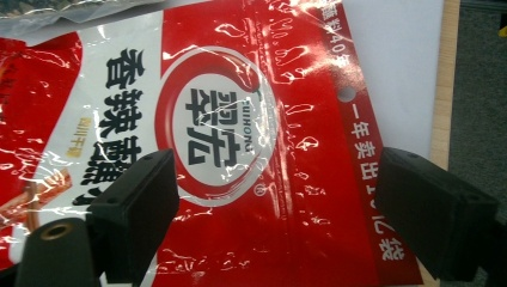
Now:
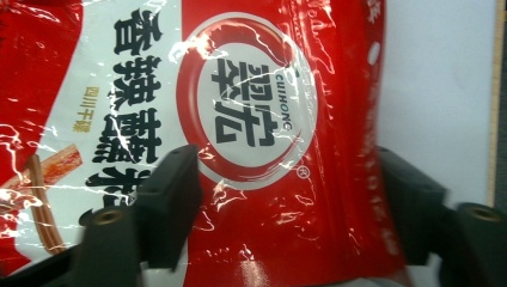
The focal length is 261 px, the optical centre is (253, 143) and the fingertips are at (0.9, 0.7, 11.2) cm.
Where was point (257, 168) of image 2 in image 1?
[221, 187]
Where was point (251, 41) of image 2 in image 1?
[221, 71]
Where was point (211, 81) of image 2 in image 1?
[185, 110]
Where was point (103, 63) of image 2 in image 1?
[96, 97]
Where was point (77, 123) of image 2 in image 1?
[70, 150]
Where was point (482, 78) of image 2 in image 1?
[425, 101]
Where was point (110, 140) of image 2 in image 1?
[97, 164]
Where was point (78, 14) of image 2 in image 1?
[77, 56]
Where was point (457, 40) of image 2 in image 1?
[404, 67]
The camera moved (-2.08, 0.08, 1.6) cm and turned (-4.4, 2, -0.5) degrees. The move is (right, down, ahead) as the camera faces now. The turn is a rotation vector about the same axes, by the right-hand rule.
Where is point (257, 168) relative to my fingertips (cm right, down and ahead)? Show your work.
In image 1: (221, 187)
Lens distortion: small
Corrected for the turn = (221, 187) rotated by (4.4, -2, 0.5) degrees = (212, 166)
Shift in x = 212 - 257 = -45 px
Pixels from centre = 212 - 253 = -41 px
Depth = (focal length × move right - pixels from centre × move ahead) / shift = (261 × (-2.08) - (-41) × 1.6) / (-45) = (-542.88 - (-65.6)) / (-45) = -477.28 / (-45) = 10.6 cm
Right of the camera = (x - centre x) × depth / focal length = (257 - 253) × 10.6 / 261 = 0.2 cm
Down from the camera = (y - centre y) × depth / focal length = (168 - 143) × 10.6 / 261 = 1.0 cm
From the fingertips = (right, down, depth) - fingertips = (0.2, 1.0, 10.6) - (0.9, 0.7, 11.2) = (-0.7, 0.3, -0.6) cm
Between the fingers? yes
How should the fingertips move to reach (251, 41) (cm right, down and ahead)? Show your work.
In image 1: (221, 71)
Lens distortion: small
Corrected for the turn = (221, 71) rotated by (4.4, -2, 0.5) degrees = (212, 48)
Shift in x = 212 - 251 = -39 px
Pixels from centre = 212 - 253 = -41 px
Depth = (focal length × move right - pixels from centre × move ahead) / shift = (261 × (-2.08) - (-41) × 1.6) / (-39) = (-542.88 - (-65.6)) / (-39) = -477.28 / (-39) = 12.2 cm
Right of the camera = (x - centre x) × depth / focal length = (251 - 253) × 12.2 / 261 = -0.1 cm
Down from the camera = (y - centre y) × depth / focal length = (41 - 143) × 12.2 / 261 = -4.8 cm
From the fingertips = (right, down, depth) - fingertips = (-0.1, -4.8, 12.2) - (0.9, 0.7, 11.2) = (-1.0, -5.5, 1.0) cm
Between the fingers? no
